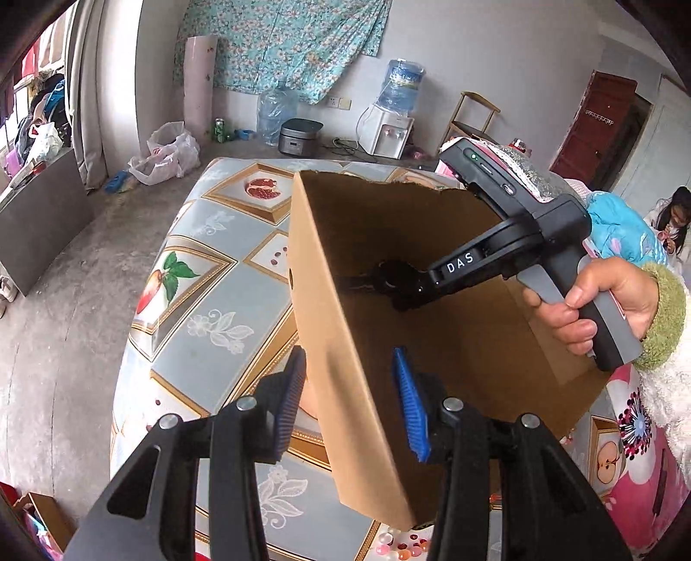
> Which of the desk at pixel (225,242) and the surface at (139,423) is at the greater distance from the camera?
The desk at pixel (225,242).
> Looking at this photo, what's the depth of the surface at (451,326)? Answer in inches.
10.0 inches.
> The surface at (411,71) vs the surface at (231,303): is the first one nearer the camera? Return a boolean.
False
> From where this photo was taken, how far away is the surface at (305,328)? Answer in inches.
7.1 inches.
> Out of the surface at (536,168) and the surface at (160,282), which is closer in?
The surface at (160,282).
> I'd like to know the distance between the surface at (139,423) and the desk at pixel (225,242). Answer in inches.
8.1 inches.
